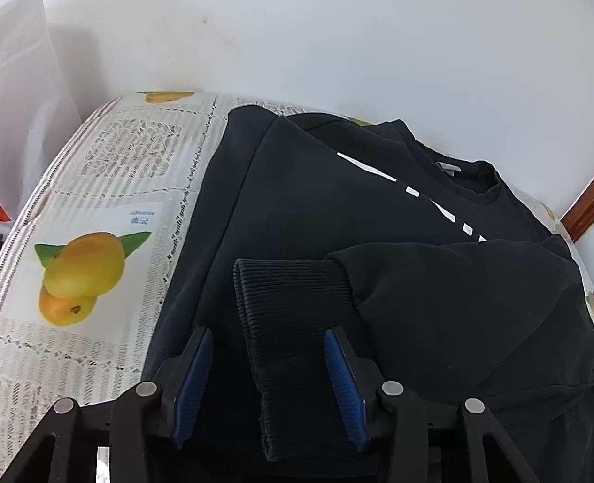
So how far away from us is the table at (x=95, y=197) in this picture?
16.8 centimeters.
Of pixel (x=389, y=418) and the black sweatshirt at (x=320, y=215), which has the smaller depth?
Pixel (x=389, y=418).
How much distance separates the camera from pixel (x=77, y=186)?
16.9 centimeters.
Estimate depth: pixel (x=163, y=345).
10.7 centimeters.
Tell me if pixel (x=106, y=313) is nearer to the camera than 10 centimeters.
No.
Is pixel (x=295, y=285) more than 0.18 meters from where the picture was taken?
No.
